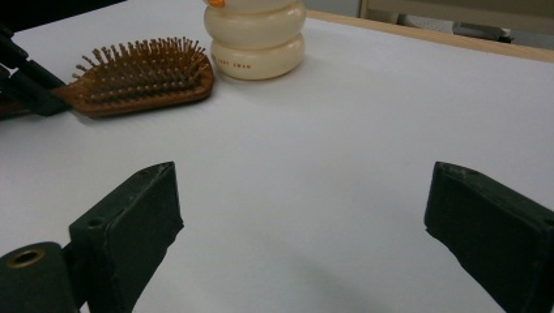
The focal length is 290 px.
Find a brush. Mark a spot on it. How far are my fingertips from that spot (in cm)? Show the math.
Where the fingertips would meet: at (298, 173), depth ≈ 11.2 cm
Brush: at (145, 74), depth ≈ 26.5 cm
Ahead = object depth - fingertip depth = 26.5 - 11.2 = 15.3 cm
Right of the fingertips ≈ -13.1 cm
Down from the fingertips ≈ -8.3 cm
Total distance = √(ahead² + right² + down²) = √(15.3² + (-13.1)² + (-8.3)²) = 21.8 cm
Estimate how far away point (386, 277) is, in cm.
14.1
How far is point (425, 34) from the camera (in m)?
0.41
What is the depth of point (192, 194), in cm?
18.7
